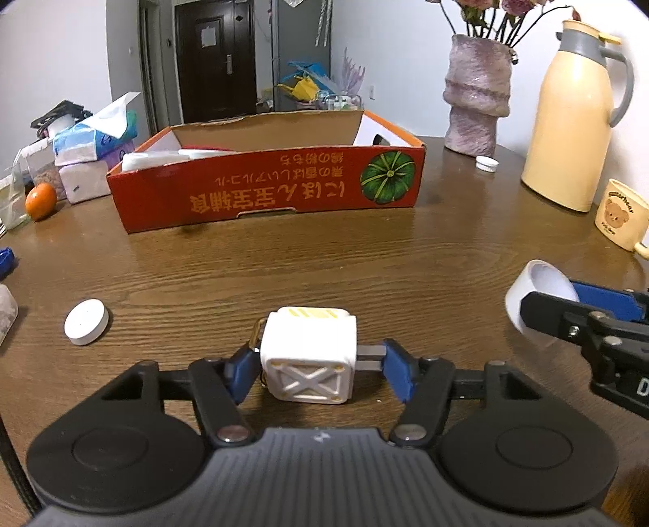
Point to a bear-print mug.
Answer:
[619,215]

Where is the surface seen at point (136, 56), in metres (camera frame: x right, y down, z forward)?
(-1.953, -2.231, 2.102)

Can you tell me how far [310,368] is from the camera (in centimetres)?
13.1

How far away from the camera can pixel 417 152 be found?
27.7 centimetres

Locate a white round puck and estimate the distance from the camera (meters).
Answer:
[86, 321], 0.172 meters

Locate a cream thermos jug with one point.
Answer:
[568, 122]

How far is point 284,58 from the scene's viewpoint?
7.666 feet

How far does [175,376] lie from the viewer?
93mm

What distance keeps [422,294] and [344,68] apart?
8.113 feet

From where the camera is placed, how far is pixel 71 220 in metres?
0.322

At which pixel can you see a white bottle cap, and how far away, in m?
(487, 163), 0.438 m

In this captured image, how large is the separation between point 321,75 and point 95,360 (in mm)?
2637

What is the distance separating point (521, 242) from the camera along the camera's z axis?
273 mm

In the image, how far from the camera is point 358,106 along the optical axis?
179.7cm

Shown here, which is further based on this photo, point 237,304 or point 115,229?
point 115,229

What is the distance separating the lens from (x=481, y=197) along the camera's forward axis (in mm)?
357

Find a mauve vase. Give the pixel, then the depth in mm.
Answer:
[477, 101], 429 mm

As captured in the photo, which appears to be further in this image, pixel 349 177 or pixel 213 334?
pixel 349 177

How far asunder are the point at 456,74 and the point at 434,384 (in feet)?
1.869

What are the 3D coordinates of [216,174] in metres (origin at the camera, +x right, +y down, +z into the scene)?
(-0.099, -0.090, 0.259)

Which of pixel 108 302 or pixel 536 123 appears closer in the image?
pixel 108 302

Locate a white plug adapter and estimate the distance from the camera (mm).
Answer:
(308, 357), 127 mm

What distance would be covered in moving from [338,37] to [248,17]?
228.8 cm
